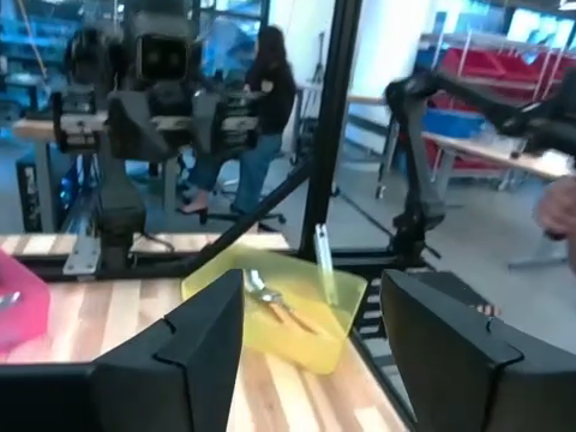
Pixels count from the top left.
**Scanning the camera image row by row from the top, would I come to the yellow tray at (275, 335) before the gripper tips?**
no

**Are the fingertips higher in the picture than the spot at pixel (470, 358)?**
yes

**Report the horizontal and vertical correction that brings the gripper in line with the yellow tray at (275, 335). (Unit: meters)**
left by 0.01 metres and down by 0.28 metres

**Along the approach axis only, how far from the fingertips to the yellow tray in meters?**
0.35 metres

